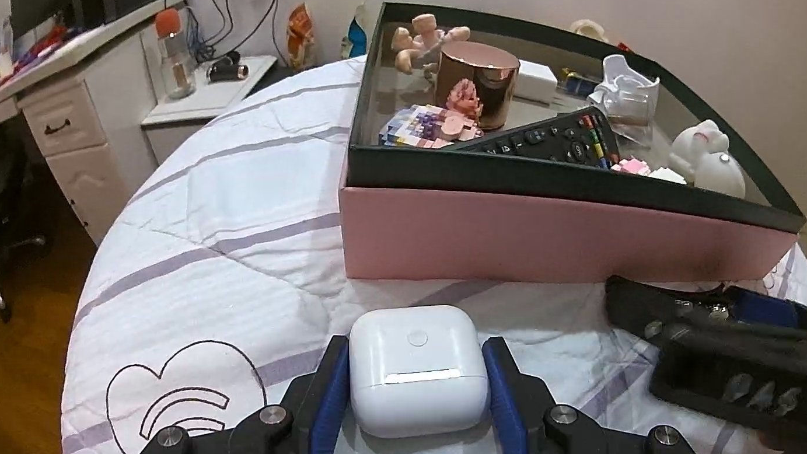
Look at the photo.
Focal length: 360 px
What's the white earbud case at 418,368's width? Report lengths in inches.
1.6
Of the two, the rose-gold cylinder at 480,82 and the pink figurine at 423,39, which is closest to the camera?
rose-gold cylinder
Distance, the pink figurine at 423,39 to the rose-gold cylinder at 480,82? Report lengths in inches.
2.6
